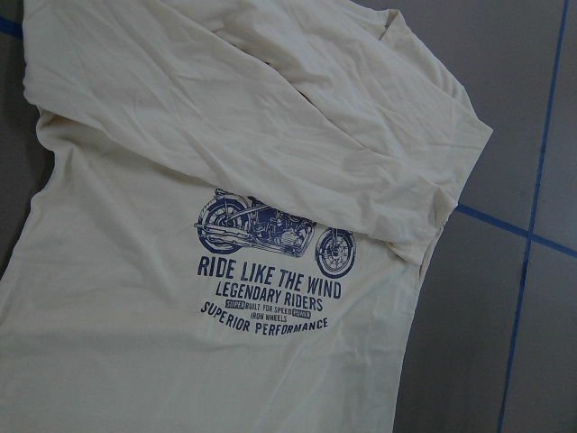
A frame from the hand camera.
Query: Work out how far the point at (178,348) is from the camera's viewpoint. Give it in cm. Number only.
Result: 34.9
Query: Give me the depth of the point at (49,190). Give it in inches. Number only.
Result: 11.9
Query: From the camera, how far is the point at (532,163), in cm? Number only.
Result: 60.5
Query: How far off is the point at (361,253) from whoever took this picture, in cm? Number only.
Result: 44.9
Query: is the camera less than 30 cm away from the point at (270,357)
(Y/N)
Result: N
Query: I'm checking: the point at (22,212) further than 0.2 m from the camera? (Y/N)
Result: Y
